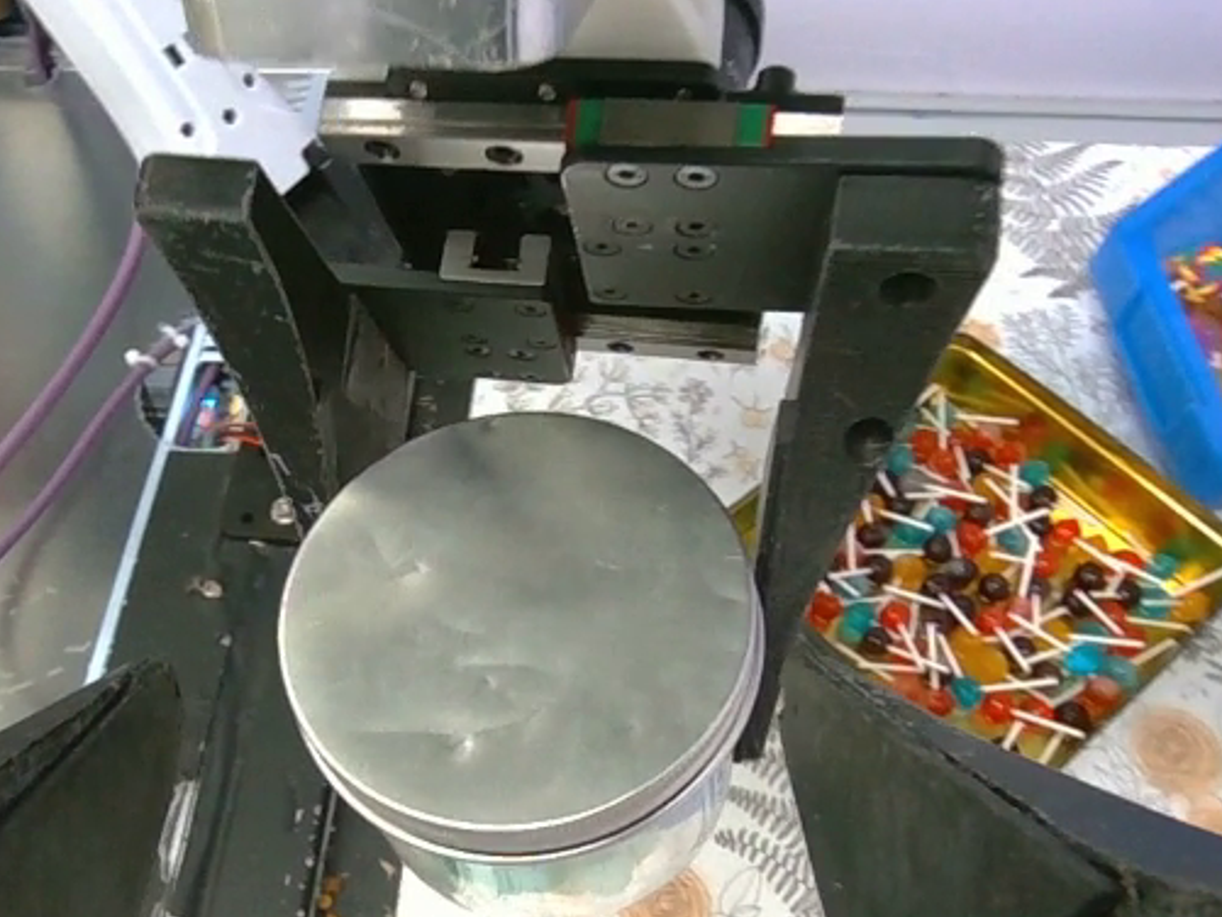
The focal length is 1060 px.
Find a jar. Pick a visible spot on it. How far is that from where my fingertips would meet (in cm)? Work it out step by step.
Where the fingertips would meet: at (477, 681), depth ≈ 14.9 cm
Jar: at (520, 610), depth ≈ 17.9 cm
Forward = object depth − fingertip depth = 17.9 − 14.9 = 3.0 cm
Right of the fingertips ≈ 0.7 cm
Down from the fingertips ≈ -0.8 cm
Total distance = √(forward² + right² + down²) = √(3.0² + 0.7² + (-0.8)²) = 3.2 cm
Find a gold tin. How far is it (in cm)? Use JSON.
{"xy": [1130, 508], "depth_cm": 48.9}
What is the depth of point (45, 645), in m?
0.525
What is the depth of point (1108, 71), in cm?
68.6
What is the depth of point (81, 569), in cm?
54.5
